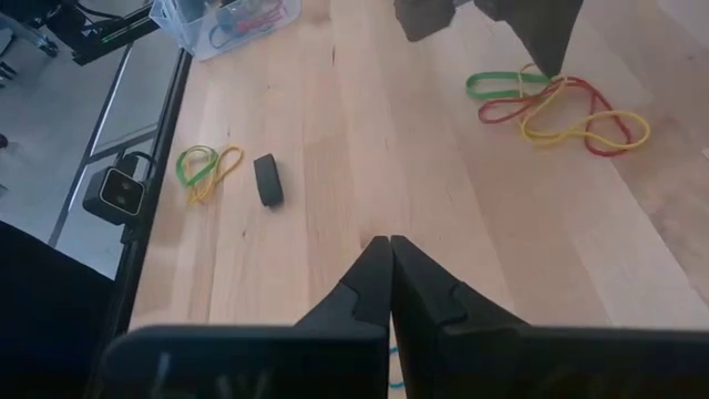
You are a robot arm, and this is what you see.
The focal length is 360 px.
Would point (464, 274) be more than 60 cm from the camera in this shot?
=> no
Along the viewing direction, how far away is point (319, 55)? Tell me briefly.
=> About 43.5 cm.
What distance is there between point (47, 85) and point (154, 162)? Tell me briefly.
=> ~349.0 cm
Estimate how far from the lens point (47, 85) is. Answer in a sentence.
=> Point (47, 85) sits about 294.0 cm away.
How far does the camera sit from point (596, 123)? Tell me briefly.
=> Looks like 26.5 cm.
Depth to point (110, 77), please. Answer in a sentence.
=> It's 261.7 cm away.
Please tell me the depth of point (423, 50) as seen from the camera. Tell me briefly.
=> Around 37.4 cm.
